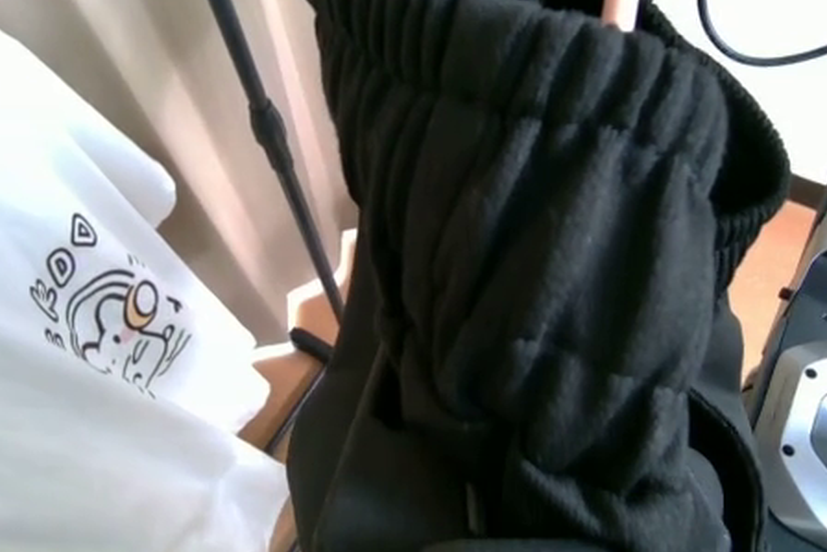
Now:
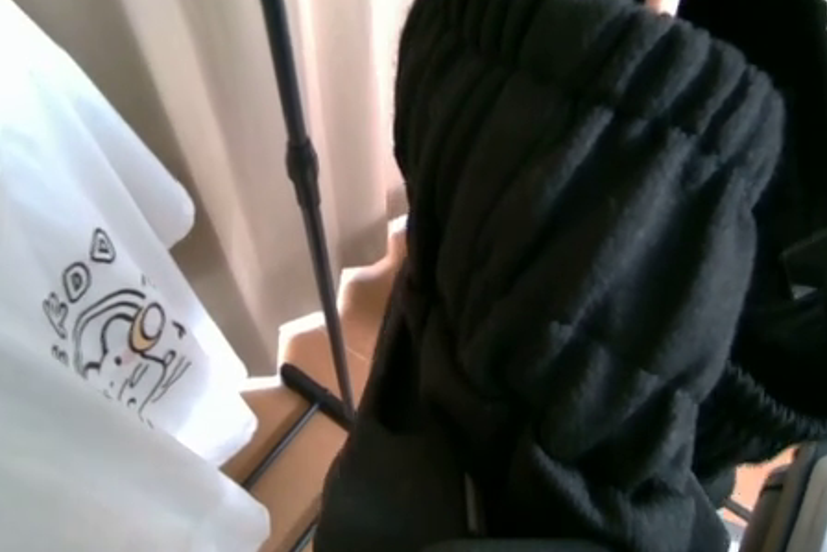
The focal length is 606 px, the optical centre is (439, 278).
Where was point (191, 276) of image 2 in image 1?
[182, 251]
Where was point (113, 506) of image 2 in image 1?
[126, 470]
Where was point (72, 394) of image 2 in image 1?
[67, 372]
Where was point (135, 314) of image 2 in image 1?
[127, 293]
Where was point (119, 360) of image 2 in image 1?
[117, 339]
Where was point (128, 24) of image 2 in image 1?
[75, 10]
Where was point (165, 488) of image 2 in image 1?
[178, 451]
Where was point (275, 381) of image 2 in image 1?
[288, 347]
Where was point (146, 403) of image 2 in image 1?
[153, 377]
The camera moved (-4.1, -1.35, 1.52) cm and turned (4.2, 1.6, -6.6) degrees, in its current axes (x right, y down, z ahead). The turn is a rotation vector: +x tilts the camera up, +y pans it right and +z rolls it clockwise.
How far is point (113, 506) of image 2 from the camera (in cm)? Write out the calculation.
In image 1: (126, 470)
Lens distortion: small
With the camera's turn undone = (126, 470) rotated by (-4.2, -1.6, 6.6) degrees = (73, 483)
Parallax in x = 73 - 113 = -40 px
Pixels from centre = 73 - 439 = -366 px
Depth = (focal length · move right - pixels from centre · move ahead) / parallax = (606 · (-4.1) - (-366) · 1.52) / (-40) = (-2484.6 - (-556.32)) / (-40) = -1928.28 / (-40) = 48.2 cm
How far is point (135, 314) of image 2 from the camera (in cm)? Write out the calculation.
In image 1: (127, 293)
Lens distortion: small
With the camera's turn undone = (127, 293) rotated by (-4.2, -1.6, 6.6) degrees = (102, 300)
Parallax in x = 102 - 135 = -33 px
Pixels from centre = 102 - 439 = -337 px
Depth = (focal length · move right - pixels from centre · move ahead) / parallax = (606 · (-4.1) - (-337) · 1.52) / (-33) = (-2484.6 - (-512.24)) / (-33) = -1972.36 / (-33) = 59.8 cm
